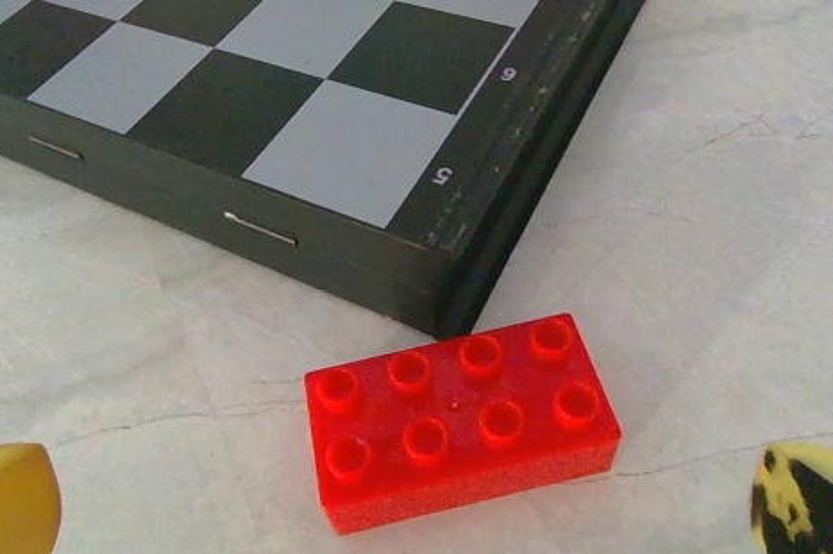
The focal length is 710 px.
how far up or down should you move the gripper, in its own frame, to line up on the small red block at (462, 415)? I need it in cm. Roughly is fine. Down by 3 centimeters.
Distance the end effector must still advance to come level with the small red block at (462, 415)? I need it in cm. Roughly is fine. Approximately 5 centimeters.
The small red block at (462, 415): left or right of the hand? Right.
